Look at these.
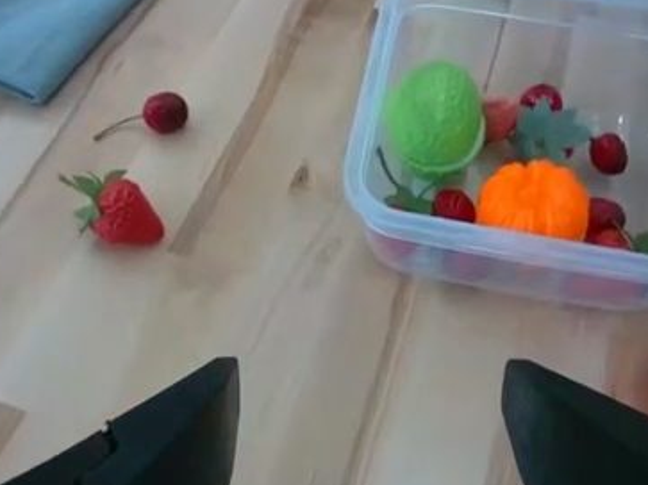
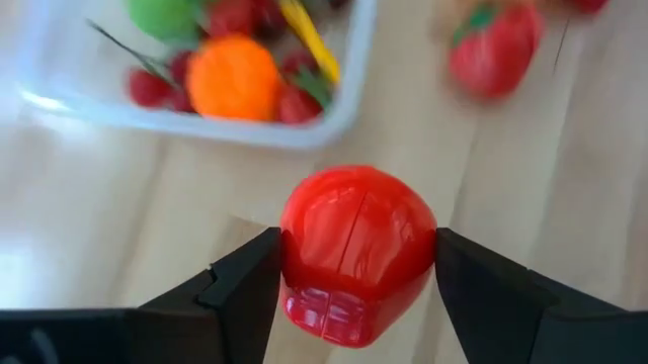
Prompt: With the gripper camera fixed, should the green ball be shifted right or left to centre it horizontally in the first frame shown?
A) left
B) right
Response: A

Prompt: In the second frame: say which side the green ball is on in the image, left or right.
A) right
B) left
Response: B

